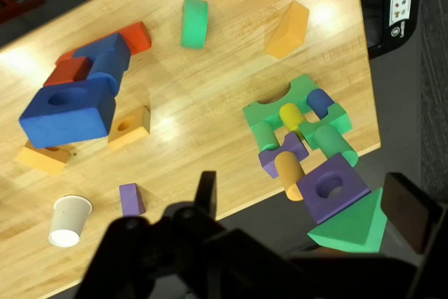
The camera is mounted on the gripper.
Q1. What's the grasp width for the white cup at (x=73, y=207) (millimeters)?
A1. ~68 mm

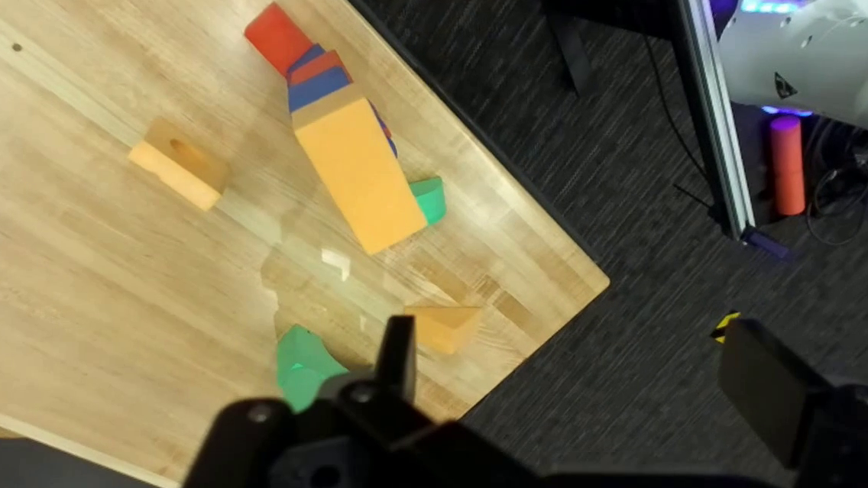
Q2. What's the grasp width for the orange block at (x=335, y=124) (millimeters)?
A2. ~37 mm

